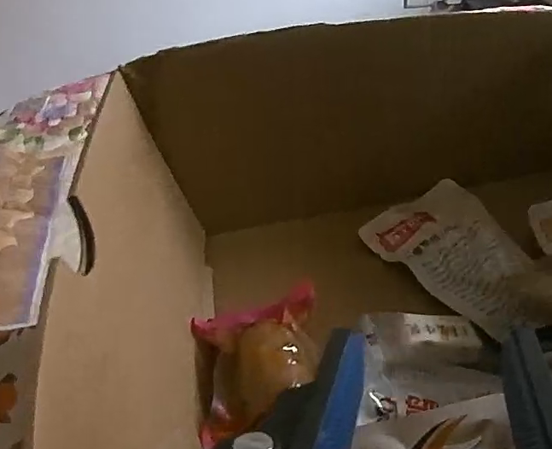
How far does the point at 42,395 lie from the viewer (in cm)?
12.7

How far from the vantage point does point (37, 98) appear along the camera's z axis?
1.061 meters

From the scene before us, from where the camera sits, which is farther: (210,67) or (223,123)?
(223,123)

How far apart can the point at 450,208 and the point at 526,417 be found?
0.241 metres

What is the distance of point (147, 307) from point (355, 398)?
0.423ft

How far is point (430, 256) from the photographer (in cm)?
28.2

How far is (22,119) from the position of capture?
0.995 metres

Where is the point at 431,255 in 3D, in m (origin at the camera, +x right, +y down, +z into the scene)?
(0.086, 0.018, 0.282)

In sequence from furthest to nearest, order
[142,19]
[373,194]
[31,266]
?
[142,19]
[31,266]
[373,194]

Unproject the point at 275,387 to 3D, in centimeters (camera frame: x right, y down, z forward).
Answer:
(-0.3, 6.9, 21.8)

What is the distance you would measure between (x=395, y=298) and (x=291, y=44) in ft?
0.473

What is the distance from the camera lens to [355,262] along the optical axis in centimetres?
29.9

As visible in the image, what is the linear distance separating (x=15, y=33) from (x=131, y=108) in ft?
6.030

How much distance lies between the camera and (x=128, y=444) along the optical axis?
158 mm

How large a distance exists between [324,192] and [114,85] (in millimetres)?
144

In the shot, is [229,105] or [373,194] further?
[373,194]

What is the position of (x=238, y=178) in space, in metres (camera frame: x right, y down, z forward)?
(-0.023, -0.026, 0.310)

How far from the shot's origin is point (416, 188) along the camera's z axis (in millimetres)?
327

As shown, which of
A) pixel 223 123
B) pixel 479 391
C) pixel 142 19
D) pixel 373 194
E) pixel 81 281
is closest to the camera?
pixel 81 281

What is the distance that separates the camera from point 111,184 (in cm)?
21.6

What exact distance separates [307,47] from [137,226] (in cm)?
12.3

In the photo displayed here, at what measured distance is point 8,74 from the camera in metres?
1.809

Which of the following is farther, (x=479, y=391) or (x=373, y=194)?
(x=373, y=194)
